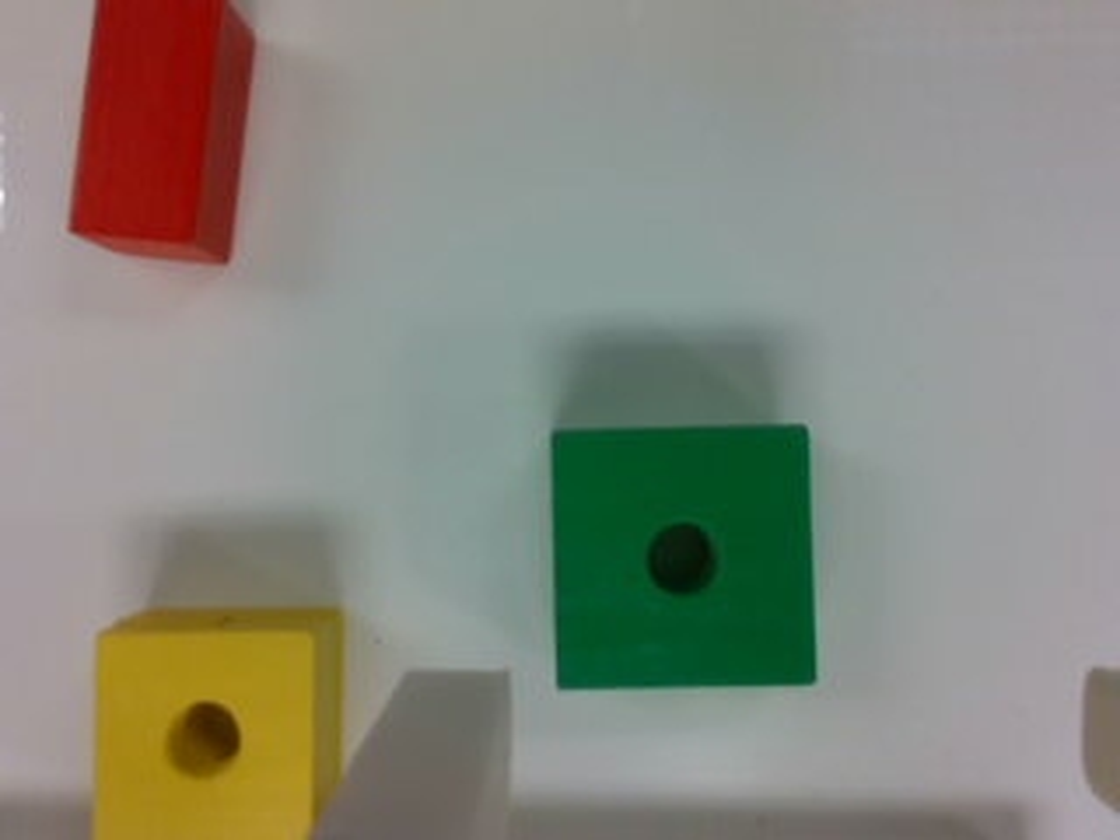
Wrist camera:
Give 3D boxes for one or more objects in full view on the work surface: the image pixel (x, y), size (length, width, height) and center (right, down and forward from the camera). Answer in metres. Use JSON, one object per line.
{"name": "green cube", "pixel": [684, 558], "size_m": [0.059, 0.059, 0.030], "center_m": [0.028, 0.032, 0.260]}

